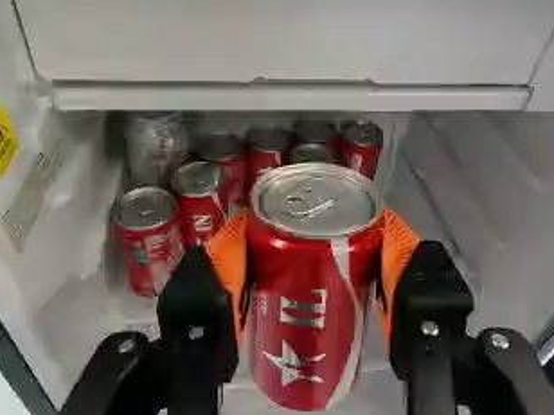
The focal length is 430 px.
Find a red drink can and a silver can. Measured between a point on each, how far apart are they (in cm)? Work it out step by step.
Red drink can: pixel (362, 139), depth ≈ 51.3 cm
Silver can: pixel (155, 133), depth ≈ 41.2 cm
Offset across the image ≈ 20.9 cm
Depth offset = 51.3 - 41.2 = 10.1 cm
Distance = √(offset across the image² + depth offset²) = √(20.9² + 10.1²) = 23.2 cm
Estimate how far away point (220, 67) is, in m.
0.263
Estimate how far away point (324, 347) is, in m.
0.184
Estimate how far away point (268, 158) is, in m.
0.469
